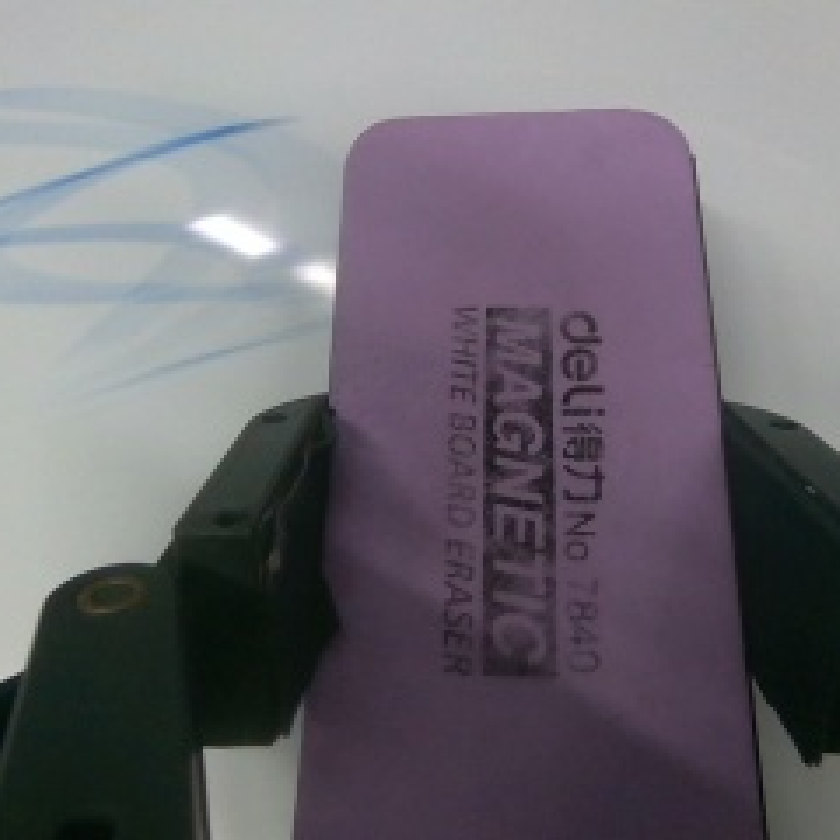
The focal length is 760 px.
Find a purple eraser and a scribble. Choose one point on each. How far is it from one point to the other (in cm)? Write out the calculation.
Purple eraser: at (530, 712), depth ≈ 7.9 cm
Scribble: at (204, 295), depth ≈ 13.7 cm
Gap across the image ≈ 7.4 cm
Depth gap = 13.7 − 7.9 = 5.8 cm
Distance = √(gap across the image² + depth gap²) = √(7.4² + 5.8²) = 9.4 cm
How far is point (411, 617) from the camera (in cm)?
8.2
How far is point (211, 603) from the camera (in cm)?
6.9
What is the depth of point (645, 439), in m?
0.086
